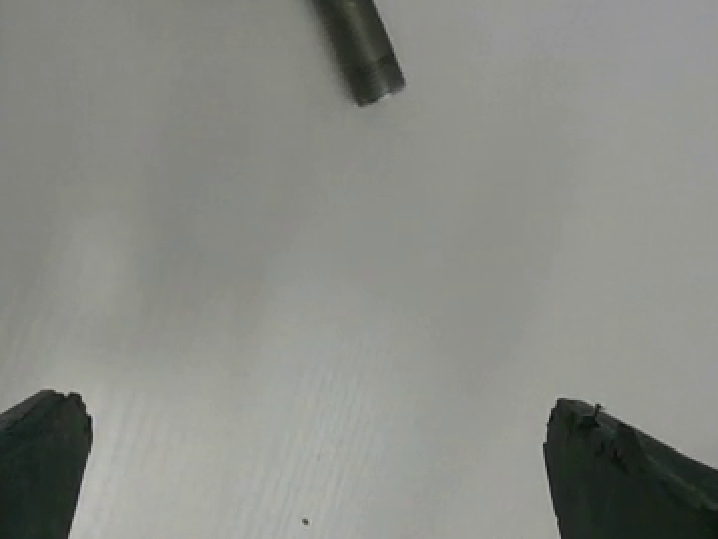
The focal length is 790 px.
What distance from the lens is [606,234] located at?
0.346 metres

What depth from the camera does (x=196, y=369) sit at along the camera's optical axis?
279 millimetres

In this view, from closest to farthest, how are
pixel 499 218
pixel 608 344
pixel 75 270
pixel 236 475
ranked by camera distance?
1. pixel 75 270
2. pixel 236 475
3. pixel 499 218
4. pixel 608 344

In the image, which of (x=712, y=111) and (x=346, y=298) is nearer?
(x=346, y=298)

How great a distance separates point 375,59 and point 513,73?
0.071 meters

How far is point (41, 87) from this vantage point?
0.253 m

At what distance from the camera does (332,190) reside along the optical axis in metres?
0.295

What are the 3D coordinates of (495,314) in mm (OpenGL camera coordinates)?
(56, -19, -326)

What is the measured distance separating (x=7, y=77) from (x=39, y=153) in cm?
2.5

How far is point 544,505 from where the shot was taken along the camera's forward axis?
0.343 meters

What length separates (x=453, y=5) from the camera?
309 mm

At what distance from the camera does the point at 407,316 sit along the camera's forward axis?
12.23 inches

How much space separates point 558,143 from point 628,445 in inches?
9.25

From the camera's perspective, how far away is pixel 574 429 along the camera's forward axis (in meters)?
0.133

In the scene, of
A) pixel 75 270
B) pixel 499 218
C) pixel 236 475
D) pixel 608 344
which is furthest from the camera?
pixel 608 344

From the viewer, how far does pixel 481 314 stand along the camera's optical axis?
324mm

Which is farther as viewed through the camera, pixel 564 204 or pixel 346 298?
pixel 564 204

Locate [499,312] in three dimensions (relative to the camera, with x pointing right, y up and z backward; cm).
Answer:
(5.8, -1.8, -32.7)

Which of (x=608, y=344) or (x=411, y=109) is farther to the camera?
(x=608, y=344)

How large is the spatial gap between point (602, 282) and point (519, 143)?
2.87 inches

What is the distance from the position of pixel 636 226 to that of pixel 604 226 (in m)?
0.018

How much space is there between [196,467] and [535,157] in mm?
182

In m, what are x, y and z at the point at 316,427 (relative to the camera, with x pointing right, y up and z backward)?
(-0.016, -0.060, -0.299)
